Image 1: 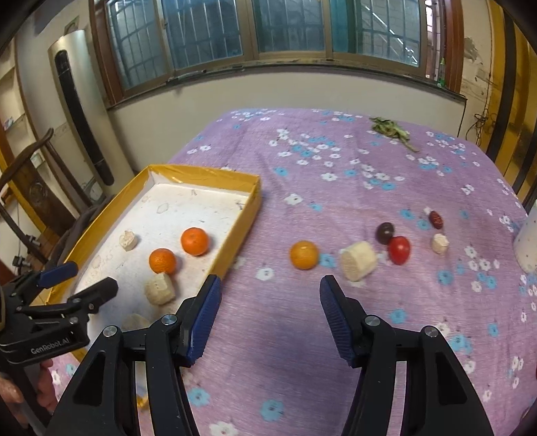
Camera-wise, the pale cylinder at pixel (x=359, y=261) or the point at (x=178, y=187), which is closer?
Should be the pale cylinder at pixel (x=359, y=261).
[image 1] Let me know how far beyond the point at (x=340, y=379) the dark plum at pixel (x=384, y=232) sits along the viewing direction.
That's about 87 millimeters.
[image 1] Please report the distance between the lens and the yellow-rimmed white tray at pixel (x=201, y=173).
322 millimeters from the camera.
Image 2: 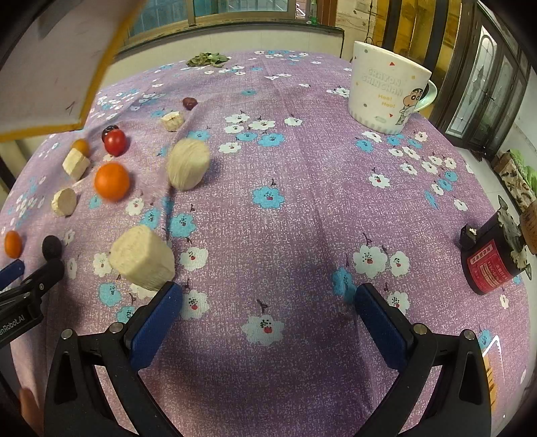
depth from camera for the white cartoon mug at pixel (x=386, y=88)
It's roughly 156 millimeters from the lens.
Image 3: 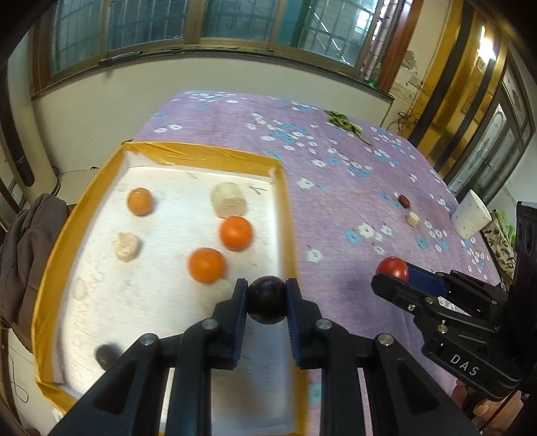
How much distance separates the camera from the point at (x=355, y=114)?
Estimated at 1178 millimeters.
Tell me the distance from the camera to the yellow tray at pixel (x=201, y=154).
Roughly 255 millimeters.
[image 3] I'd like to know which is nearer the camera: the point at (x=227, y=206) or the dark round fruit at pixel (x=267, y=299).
The closer one is the dark round fruit at pixel (x=267, y=299).
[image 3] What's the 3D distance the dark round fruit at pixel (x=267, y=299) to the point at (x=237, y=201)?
It's about 138 millimeters.
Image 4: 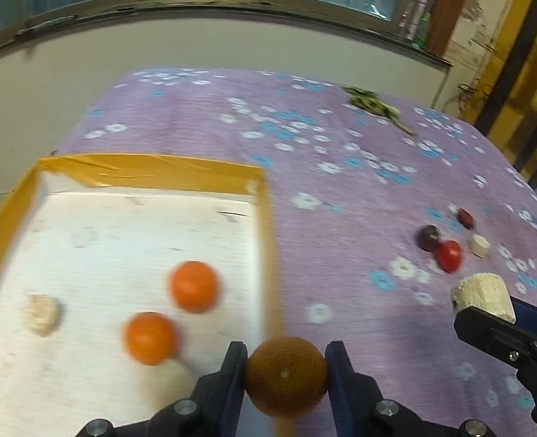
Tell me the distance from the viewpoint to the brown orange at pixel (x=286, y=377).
Maybe 90 millimeters.
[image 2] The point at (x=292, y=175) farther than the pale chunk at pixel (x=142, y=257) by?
72 millimeters behind.
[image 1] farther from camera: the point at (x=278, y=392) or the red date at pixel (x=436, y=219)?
That would be the red date at pixel (x=436, y=219).
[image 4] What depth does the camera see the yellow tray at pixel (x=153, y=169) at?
Close to 259 millimeters.
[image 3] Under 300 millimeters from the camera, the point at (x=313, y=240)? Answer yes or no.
yes
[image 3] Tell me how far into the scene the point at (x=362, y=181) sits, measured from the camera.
The camera is 354 millimeters from the point at (x=362, y=181).
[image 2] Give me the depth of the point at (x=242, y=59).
Estimated at 406 millimeters.
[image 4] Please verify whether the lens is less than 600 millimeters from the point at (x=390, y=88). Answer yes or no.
no
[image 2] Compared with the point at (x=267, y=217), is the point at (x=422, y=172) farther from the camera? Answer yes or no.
yes
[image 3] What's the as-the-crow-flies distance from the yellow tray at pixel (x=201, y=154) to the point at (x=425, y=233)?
~414 millimeters
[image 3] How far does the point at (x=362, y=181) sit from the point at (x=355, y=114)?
Around 1184 millimeters.
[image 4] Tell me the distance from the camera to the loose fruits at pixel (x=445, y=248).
Depth: 262 millimeters.
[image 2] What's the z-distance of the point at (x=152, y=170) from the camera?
The camera is 165 millimeters from the point at (x=152, y=170).
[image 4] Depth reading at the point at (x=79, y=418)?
About 126 millimeters.
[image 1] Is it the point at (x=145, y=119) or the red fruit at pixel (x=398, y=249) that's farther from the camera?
The point at (x=145, y=119) is further.
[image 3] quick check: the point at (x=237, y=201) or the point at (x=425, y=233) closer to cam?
The point at (x=237, y=201).
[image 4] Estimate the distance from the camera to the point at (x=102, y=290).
About 194 millimeters from the camera.
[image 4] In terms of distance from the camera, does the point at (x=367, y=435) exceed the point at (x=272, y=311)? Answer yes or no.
no
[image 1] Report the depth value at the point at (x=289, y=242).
Depth: 257 millimeters.
